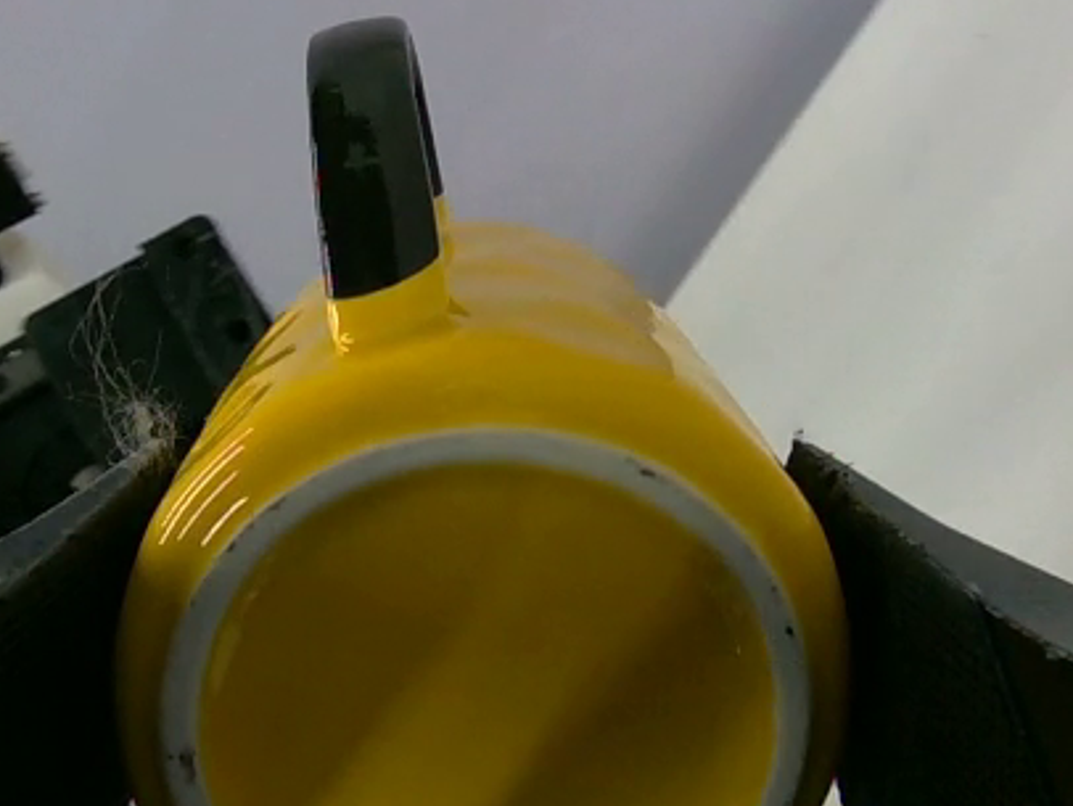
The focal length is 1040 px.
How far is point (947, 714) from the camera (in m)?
0.093
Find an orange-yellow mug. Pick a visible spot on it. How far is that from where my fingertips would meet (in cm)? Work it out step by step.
Where the fingertips would meet: pixel (488, 469), depth ~ 14.9 cm
Orange-yellow mug: pixel (487, 659), depth ~ 10.7 cm
Forward = object depth - fingertip depth = 10.7 - 14.9 = -4.2 cm
Right of the fingertips ~ 0.0 cm
Down from the fingertips ~ 1.4 cm
Distance = sqrt(forward**2 + right**2 + down**2) = sqrt((-4.2)**2 + 0.0**2 + 1.4**2) = 4.4 cm
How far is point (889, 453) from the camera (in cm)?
55.0
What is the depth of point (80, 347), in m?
0.284
